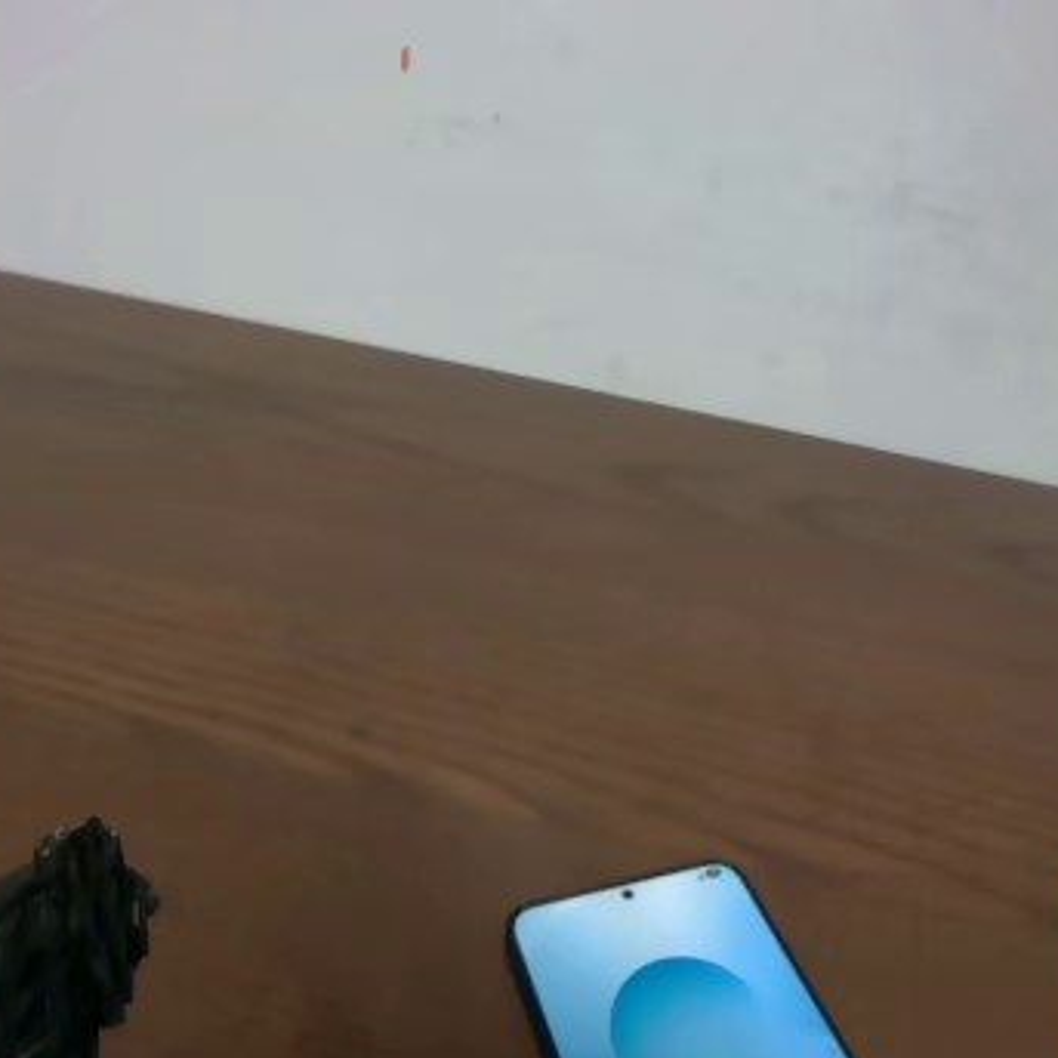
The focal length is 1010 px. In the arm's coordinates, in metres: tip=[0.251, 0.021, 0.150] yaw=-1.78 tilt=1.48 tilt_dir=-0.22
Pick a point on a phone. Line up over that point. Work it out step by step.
Phone: pixel (677, 1013)
Spot straight below the gripper: below the picture
Offset right in the picture ≈ 0.045 m
Offset up in the picture ≈ 0.096 m
Picture right, in the arm's axes = (cos(yaw), sin(yaw)) = (cos(-1.78), sin(-1.78)) = (-0.208, -0.978)
Picture up, in the arm's axes = (-sin(yaw), cos(yaw)) = (0.978, -0.208)
Move = offset right × picture right + offset up × picture up = 0.045 × (-0.208, -0.978) + 0.096 × (0.978, -0.208) = (0.085, -0.064) m
New position = tip + move = (0.251, 0.021) + (0.085, -0.064) = (0.336, -0.043) m
Distance to move = √(0.085² + (-0.064)²) = 0.106 m
Lined up to begin with (within 0.02 m)? 0.106 ≥ 0.02, so no
